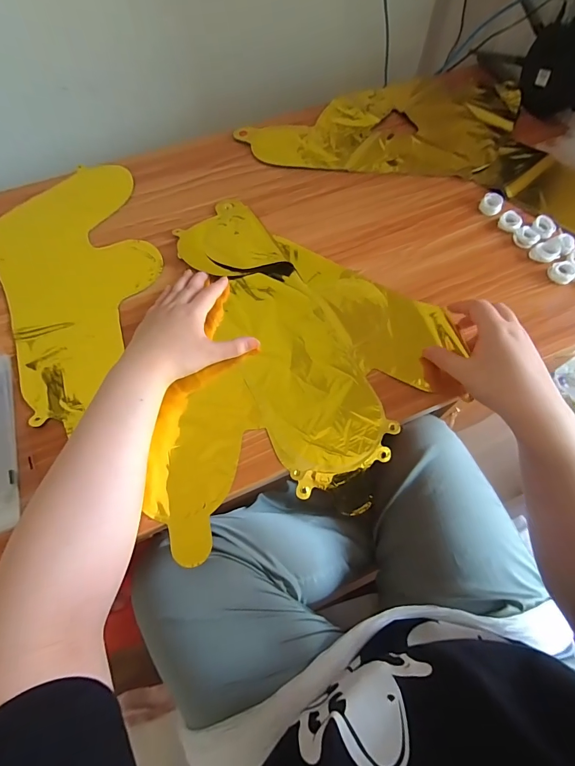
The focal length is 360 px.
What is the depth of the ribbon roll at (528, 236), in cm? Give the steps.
Edge pixels: (517, 246), (535, 229)
True span: about 3.4 cm
Span in the image = sqrt((535 - 517)^2 + (246 - 229)^2) = 25 px
Distance = focal length * true span / span in the image = 360 * 3.4 / 25 = 49.0 cm
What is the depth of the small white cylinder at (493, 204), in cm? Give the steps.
Edge pixels: (496, 192), (485, 216)
True span: about 3.7 cm
Span in the image = sqrt((496 - 485)^2 + (216 - 192)^2) = 26 px
Distance = focal length * true span / span in the image = 360 * 3.7 / 26 = 51.2 cm
